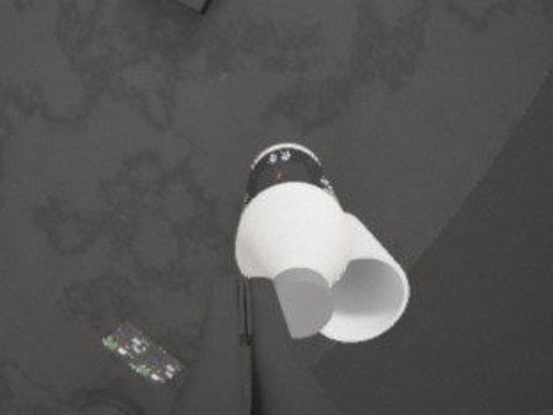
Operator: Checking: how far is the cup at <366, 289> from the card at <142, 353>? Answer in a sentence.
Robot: It comes to 26.3 cm.
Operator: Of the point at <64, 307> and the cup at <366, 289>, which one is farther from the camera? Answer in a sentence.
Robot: It would be the point at <64, 307>.
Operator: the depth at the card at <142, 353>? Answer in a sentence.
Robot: The card at <142, 353> sits about 44.7 cm away.
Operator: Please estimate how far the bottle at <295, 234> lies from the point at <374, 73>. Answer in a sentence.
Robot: The distance is about 20.7 cm.
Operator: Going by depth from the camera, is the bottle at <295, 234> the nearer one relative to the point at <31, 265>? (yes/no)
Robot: yes
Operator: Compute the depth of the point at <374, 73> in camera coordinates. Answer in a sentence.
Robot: The camera is 35.1 cm from the point at <374, 73>.
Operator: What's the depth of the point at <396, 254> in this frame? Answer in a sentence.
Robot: It's roughly 40.7 cm from the lens.
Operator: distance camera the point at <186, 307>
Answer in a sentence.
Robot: I'd estimate 42.6 cm.
